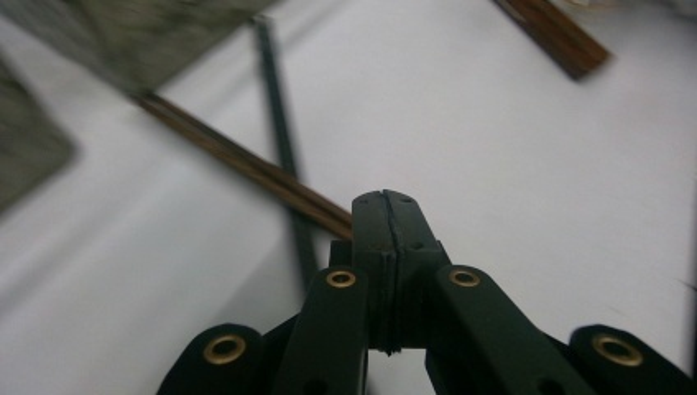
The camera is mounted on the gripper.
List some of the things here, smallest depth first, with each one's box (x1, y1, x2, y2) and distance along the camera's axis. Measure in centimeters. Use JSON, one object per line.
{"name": "gray cloth", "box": [0, 58, 72, 211], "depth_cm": 13.1}
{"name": "gray cloth", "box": [0, 0, 273, 92], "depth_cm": 14.6}
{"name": "brown wooden stick", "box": [136, 94, 352, 240], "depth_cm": 15.8}
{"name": "brown wooden stick", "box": [495, 0, 610, 79], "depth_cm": 22.6}

